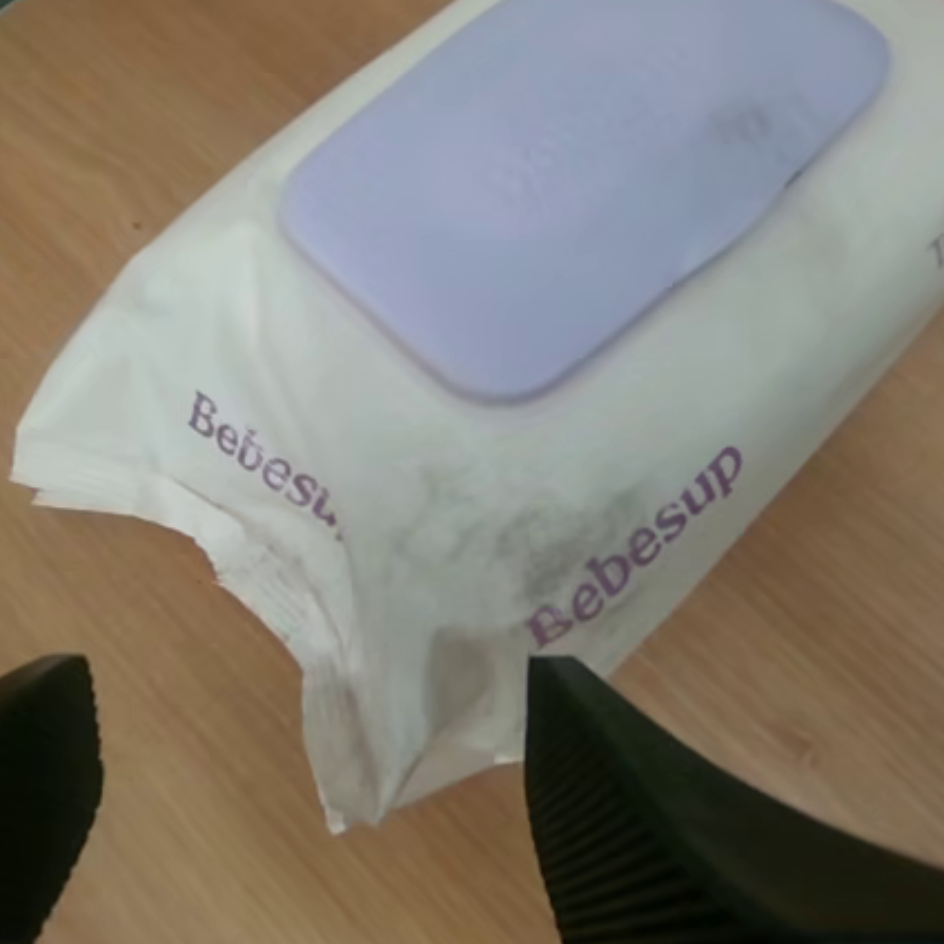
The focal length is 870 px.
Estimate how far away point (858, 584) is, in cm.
20.1
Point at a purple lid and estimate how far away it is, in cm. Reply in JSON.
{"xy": [588, 156], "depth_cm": 15.2}
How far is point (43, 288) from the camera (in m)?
0.249
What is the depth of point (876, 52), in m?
0.157
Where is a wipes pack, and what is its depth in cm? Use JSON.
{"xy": [410, 577], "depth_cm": 14.5}
